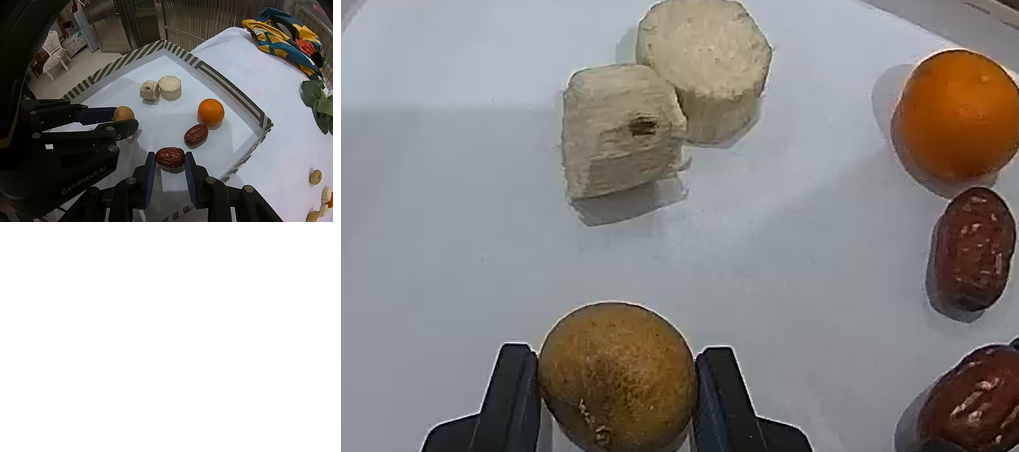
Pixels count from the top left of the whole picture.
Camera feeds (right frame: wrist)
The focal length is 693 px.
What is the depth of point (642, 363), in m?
0.108
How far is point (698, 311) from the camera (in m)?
0.143
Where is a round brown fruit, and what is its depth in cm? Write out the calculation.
Pixel: (617, 379)
Edge pixels: (538, 382), (694, 382)
Apparent size = 694 - 538 = 156 px
Real size ≈ 2.6 cm
Depth = focal length · real size / apparent size = 693 · 2.6 / 156 = 11.5 cm
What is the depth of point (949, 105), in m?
0.140
